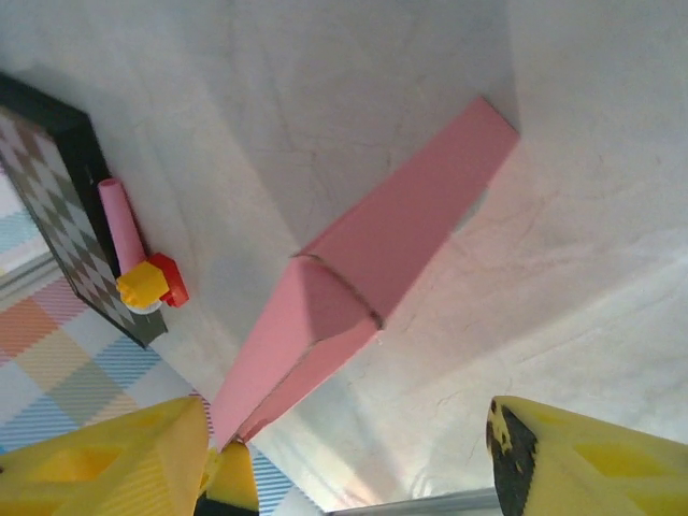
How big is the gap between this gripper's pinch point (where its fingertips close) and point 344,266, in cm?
4.0

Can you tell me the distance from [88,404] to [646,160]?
0.862 meters

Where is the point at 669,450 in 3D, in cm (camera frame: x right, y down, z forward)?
(5.2, 3.0, 6.6)

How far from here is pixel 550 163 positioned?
7.48 inches

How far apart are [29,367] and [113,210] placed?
0.479 m

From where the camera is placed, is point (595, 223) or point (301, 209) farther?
point (301, 209)

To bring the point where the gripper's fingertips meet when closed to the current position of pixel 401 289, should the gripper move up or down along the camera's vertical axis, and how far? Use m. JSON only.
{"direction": "up", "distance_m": 0.027}

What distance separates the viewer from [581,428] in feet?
0.240

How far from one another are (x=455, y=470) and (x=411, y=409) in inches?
3.09

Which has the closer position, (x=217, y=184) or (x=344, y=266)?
(x=344, y=266)

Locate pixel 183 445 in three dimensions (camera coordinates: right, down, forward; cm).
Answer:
(-3.0, 3.6, 8.1)

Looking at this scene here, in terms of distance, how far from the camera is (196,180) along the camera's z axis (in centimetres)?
36.7

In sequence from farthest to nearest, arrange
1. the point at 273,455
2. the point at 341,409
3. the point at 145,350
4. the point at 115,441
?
the point at 145,350, the point at 273,455, the point at 341,409, the point at 115,441

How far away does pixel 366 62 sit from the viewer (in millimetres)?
214

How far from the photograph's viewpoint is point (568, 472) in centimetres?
6.1

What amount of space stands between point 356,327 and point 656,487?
0.067 metres

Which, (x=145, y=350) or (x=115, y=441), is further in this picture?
(x=145, y=350)

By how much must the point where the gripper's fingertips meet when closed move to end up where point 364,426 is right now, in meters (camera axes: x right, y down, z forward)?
(0.026, 0.142, 0.355)

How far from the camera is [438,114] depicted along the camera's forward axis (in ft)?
0.681

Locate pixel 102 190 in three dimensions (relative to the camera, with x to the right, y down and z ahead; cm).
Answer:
(-25.0, -7.3, 44.4)

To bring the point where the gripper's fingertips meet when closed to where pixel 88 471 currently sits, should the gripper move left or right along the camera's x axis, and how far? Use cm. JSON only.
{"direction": "left", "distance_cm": 4.5}

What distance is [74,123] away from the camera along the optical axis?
16.06 inches

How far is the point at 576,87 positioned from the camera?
0.550 ft

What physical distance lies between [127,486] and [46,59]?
47.6 centimetres

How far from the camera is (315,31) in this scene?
0.723 ft

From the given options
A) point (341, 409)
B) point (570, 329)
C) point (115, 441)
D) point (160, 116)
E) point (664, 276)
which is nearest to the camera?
point (115, 441)
